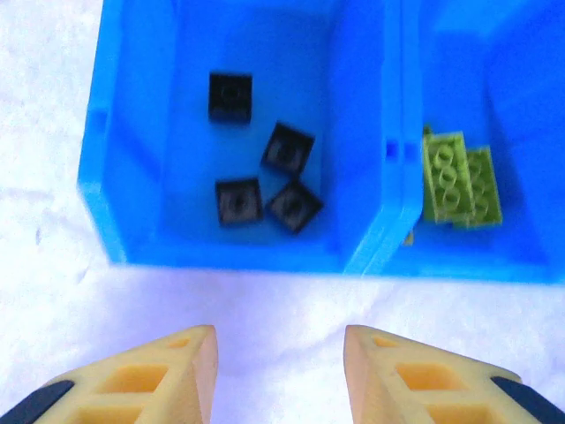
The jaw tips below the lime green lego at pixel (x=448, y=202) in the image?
Yes.
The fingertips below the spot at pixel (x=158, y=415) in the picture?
No.
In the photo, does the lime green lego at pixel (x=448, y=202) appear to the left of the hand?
No.
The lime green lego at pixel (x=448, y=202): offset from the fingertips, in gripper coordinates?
Right: 12.9 cm, then down: 3.5 cm, then forward: 17.1 cm.
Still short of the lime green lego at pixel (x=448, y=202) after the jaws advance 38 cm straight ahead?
No.
